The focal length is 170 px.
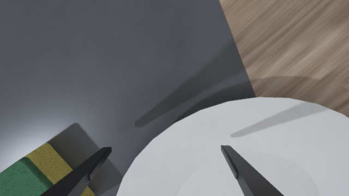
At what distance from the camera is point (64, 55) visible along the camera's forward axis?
150mm

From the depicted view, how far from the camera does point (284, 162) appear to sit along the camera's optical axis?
0.165 metres

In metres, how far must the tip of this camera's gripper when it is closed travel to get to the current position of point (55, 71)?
0.118

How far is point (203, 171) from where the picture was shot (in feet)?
0.554

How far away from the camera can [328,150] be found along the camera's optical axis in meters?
0.153

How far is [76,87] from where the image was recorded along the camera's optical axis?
0.156 meters

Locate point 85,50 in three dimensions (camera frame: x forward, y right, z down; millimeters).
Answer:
(149, -77, -41)

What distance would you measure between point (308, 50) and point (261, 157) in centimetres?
10.3

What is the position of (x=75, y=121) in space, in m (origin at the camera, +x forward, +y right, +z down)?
(0.164, -0.093, 0.022)

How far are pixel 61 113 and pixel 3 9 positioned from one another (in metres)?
0.096

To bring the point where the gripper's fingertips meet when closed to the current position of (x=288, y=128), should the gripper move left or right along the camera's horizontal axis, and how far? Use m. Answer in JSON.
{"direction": "right", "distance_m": 0.105}

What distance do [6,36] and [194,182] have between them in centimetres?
21.4

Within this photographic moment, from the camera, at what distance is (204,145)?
0.155 meters

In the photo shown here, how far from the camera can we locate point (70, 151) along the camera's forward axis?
6.74 inches

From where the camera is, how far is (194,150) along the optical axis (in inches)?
6.15

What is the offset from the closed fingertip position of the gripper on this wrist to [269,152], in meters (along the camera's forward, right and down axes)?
(0.016, 0.096, 0.009)

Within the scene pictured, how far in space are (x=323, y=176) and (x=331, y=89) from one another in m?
0.084

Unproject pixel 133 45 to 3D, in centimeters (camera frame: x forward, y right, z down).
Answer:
(14.7, -3.5, -4.5)

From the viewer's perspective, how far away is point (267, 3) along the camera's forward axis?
0.139m

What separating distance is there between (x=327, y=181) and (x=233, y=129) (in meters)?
0.110

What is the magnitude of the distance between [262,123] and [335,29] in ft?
0.317
